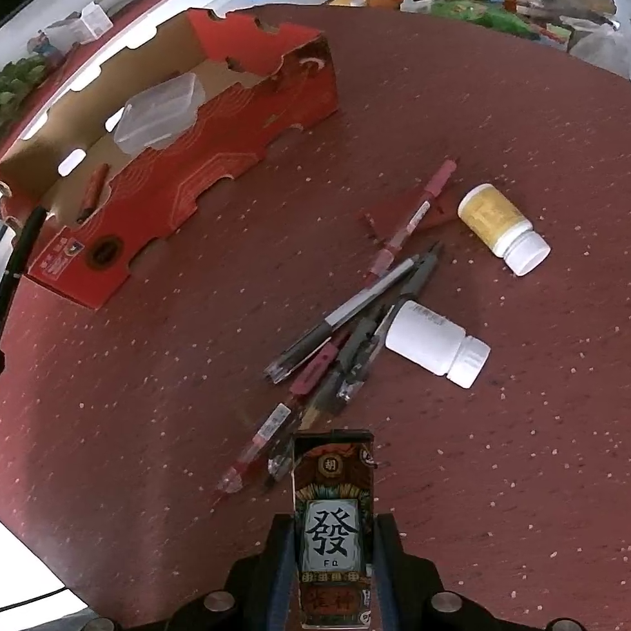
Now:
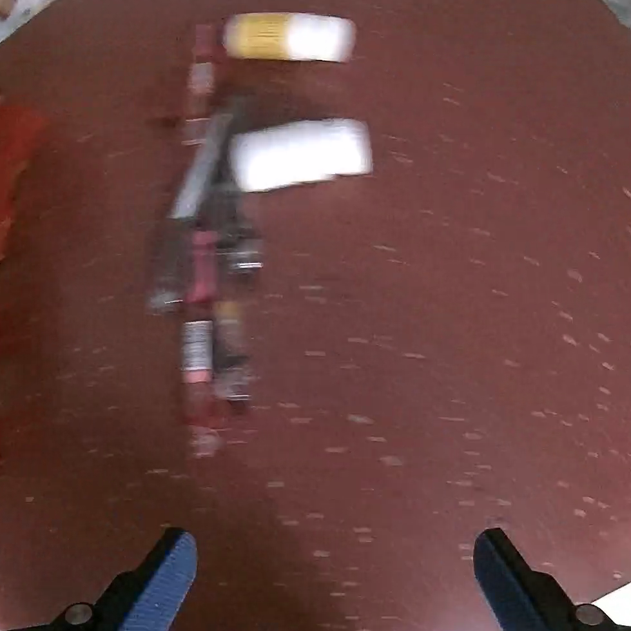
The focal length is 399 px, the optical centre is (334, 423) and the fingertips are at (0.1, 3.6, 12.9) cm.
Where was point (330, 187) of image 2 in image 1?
[435, 381]
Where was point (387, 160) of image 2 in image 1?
[488, 387]
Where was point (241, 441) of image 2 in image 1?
[256, 501]
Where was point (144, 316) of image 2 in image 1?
[258, 370]
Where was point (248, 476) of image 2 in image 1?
[242, 525]
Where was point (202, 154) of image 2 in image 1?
[375, 285]
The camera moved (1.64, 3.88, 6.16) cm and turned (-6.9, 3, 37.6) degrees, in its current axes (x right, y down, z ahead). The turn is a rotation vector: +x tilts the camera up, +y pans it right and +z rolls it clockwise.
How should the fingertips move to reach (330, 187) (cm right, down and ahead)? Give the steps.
Match in image 1: (435, 381)
Lens distortion: too large to triangulate
Depth ≈ 18.2 cm
Right of the camera ≈ -0.2 cm
Down from the camera ≈ -12.3 cm
From the fingertips = (right, down, depth) − fingertips = (-0.2, -12.3, 18.2) − (0.1, 3.6, 12.9) = (-0.3, -15.9, 5.3) cm
Between the fingers? no
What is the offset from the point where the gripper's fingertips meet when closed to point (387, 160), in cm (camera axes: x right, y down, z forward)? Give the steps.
Match in image 1: (488, 387)
Lens distortion: too large to triangulate
Depth ≈ 17.8 cm
Right of the camera ≈ 2.9 cm
Down from the camera ≈ -14.0 cm
From the fingertips = (right, down, depth) − fingertips = (2.9, -14.0, 17.8) − (0.1, 3.6, 12.9) = (2.8, -17.6, 4.9) cm
Between the fingers? no
